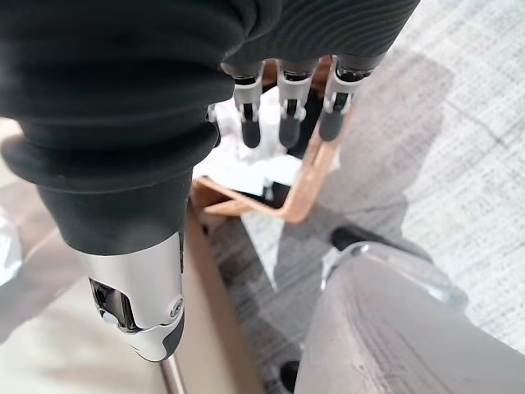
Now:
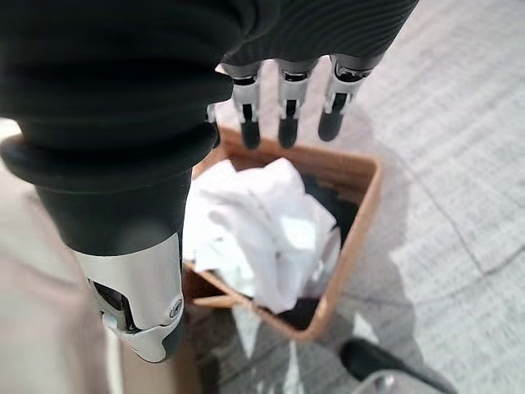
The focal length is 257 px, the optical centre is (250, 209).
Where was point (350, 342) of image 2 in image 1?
[339, 228]
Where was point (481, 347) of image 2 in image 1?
[455, 218]
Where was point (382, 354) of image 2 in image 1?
[365, 233]
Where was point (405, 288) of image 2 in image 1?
[390, 177]
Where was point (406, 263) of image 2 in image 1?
[392, 154]
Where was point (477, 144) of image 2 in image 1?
[475, 18]
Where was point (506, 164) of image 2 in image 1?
[504, 36]
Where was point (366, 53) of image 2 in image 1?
on the gripper
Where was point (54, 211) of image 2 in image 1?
on the gripper
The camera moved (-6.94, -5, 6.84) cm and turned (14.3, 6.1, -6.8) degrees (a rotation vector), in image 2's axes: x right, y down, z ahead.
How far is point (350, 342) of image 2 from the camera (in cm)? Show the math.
Match in image 1: (339, 228)
Lens distortion: small
With the camera's turn undone = (339, 228) rotated by (-14.3, -6.1, 6.8) degrees = (307, 303)
Disparity in x = 307 - 350 = -43 px
Pixels from centre = 307 - 250 = 57 px
Depth = (focal length · move right - pixels from centre · move ahead) / disparity = (257 · (-6.94) - 57 · 6.84) / (-43) = (-1783.58 - 389.88) / (-43) = -2173.46 / (-43) = 50.5 cm
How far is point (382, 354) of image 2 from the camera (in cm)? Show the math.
Match in image 1: (365, 233)
Lens distortion: small
With the camera's turn undone = (365, 233) rotated by (-14.3, -6.1, 6.8) degrees = (332, 311)
Disparity in x = 332 - 382 = -50 px
Pixels from centre = 332 - 250 = 82 px
Depth = (focal length · move right - pixels from centre · move ahead) / disparity = (257 · (-6.94) - 82 · 6.84) / (-50) = (-1783.58 - 560.88) / (-50) = -2344.46 / (-50) = 46.9 cm
